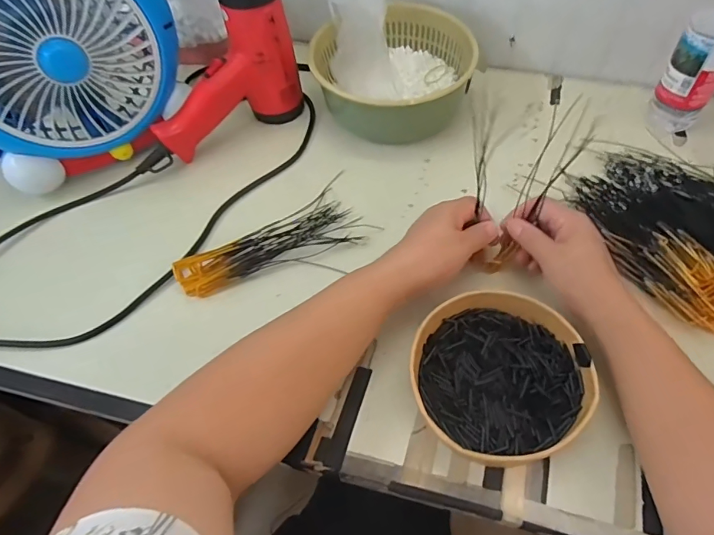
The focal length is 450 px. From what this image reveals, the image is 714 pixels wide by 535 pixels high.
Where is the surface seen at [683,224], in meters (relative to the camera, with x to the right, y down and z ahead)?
(0.334, -0.044, 0.430)

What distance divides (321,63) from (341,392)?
15.51 inches

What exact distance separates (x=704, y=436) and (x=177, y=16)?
735 mm

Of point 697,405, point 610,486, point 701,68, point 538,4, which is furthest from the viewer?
point 538,4

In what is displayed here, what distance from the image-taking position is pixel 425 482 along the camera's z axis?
0.351 metres

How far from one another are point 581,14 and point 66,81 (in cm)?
61.5

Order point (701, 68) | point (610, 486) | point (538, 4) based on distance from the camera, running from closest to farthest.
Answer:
1. point (610, 486)
2. point (701, 68)
3. point (538, 4)

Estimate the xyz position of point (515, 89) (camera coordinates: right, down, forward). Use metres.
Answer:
(0.224, -0.251, 0.616)

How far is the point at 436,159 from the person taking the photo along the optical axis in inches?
22.15

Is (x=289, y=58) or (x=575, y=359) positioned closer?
(x=575, y=359)

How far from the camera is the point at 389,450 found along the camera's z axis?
0.369 m

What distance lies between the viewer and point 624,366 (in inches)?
13.20

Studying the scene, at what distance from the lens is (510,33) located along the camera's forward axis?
61.9 cm

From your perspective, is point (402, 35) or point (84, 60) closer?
point (84, 60)

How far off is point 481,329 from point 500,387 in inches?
2.11

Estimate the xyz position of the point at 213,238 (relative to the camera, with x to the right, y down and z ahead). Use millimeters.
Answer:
(-155, -31, 517)

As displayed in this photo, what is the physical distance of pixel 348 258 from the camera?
0.480 metres

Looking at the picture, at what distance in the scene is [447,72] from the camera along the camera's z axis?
0.608 metres

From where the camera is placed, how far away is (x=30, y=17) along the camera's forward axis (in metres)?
0.455

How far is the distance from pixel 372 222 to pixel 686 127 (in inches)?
17.29

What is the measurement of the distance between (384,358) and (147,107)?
41.6 centimetres

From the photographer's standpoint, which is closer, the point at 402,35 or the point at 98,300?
the point at 98,300

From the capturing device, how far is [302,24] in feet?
2.321
